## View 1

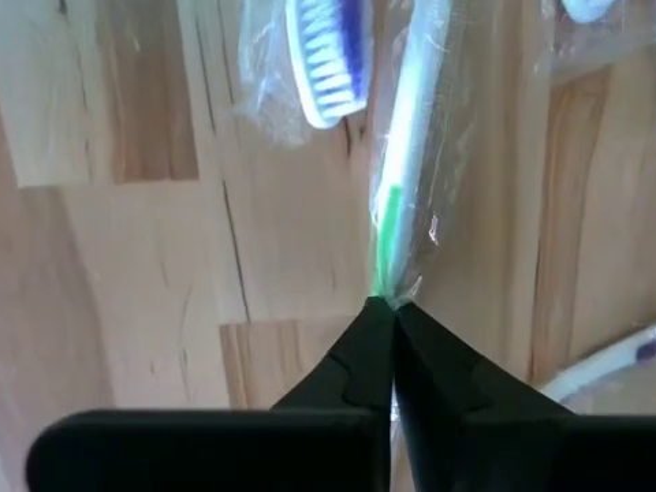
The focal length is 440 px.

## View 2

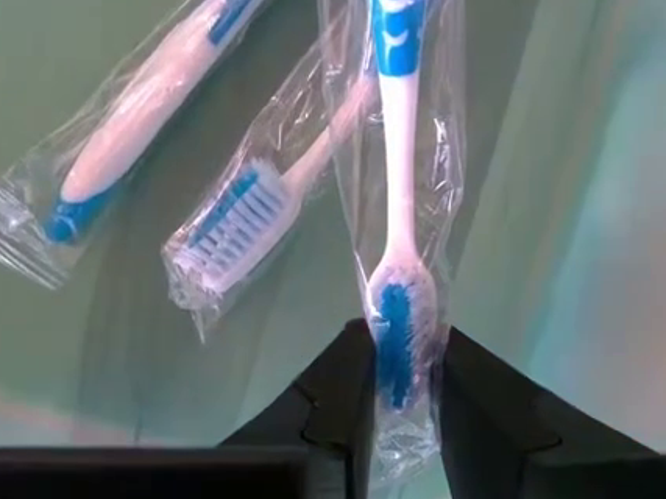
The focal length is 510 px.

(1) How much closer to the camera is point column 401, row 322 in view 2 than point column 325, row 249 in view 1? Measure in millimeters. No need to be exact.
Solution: 28
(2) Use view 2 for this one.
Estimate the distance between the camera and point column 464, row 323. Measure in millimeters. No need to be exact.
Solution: 135
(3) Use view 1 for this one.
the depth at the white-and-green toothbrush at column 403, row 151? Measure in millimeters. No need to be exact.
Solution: 107
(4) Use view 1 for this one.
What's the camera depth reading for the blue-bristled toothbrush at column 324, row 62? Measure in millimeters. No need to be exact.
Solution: 97
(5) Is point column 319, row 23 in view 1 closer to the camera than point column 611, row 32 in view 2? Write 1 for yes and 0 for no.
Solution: 1
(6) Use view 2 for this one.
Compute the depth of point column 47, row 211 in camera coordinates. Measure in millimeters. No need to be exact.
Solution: 127
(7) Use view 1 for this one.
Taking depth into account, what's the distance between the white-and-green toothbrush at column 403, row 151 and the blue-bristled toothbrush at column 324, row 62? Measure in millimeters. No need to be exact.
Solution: 28
